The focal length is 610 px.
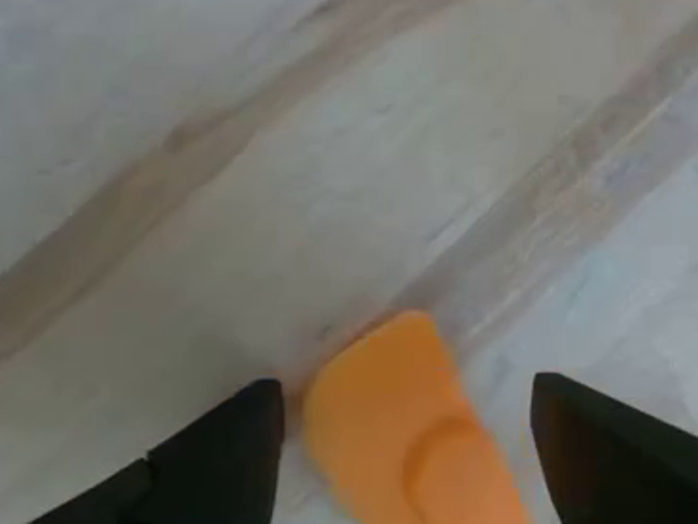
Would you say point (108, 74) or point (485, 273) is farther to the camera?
point (485, 273)

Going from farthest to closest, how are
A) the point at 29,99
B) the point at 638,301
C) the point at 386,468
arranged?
the point at 638,301
the point at 386,468
the point at 29,99

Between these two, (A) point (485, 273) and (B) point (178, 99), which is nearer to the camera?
(B) point (178, 99)

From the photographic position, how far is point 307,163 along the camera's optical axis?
98 mm

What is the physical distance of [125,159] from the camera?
0.291 feet

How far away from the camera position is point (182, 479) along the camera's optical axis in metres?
0.068

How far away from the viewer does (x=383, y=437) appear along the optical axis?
10.5 cm

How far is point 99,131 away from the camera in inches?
3.41

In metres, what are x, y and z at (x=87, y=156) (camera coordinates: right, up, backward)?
(-0.037, 0.015, -0.087)

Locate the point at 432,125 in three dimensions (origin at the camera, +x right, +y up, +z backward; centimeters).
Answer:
(1.4, 2.3, -10.4)

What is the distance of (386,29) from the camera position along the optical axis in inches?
3.85

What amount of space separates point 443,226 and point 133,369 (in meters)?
0.057

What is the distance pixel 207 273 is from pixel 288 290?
1.4 centimetres

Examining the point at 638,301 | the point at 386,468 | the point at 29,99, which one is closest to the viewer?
the point at 29,99

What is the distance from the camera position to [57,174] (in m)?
0.086

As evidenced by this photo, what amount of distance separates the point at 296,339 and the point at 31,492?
0.048 m

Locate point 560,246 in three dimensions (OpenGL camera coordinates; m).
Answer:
(0.041, 0.003, -0.118)

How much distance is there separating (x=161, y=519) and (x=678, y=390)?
12.2 cm

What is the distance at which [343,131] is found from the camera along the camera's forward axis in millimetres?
99

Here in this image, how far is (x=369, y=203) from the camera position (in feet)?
0.337

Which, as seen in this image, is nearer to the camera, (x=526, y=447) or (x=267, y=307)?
(x=267, y=307)

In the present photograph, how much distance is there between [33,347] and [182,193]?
1.24 inches
